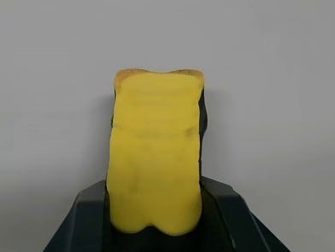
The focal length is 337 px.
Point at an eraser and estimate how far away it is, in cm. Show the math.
Position in the image: (155, 162)
Edges: (108, 160), (201, 166)
Size in the image = sqrt((201 - 108)^2 + (166 - 160)^2) = 93 px
True size: about 2.5 cm
Depth = focal length * true size / size in the image = 337 * 2.5 / 93 = 9.1 cm
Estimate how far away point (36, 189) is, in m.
0.11
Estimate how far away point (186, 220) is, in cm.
8.4
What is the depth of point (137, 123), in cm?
9.7
